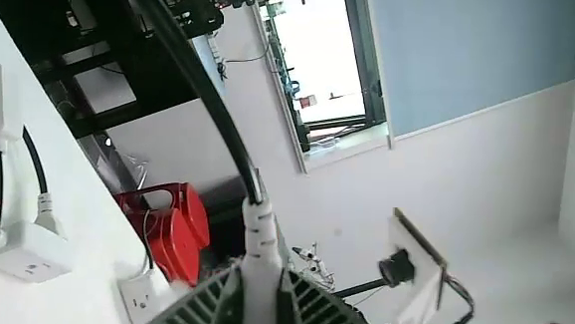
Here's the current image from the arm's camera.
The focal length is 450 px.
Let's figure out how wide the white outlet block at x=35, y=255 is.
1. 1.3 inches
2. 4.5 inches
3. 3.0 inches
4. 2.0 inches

1

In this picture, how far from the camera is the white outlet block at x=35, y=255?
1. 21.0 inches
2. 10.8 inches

2

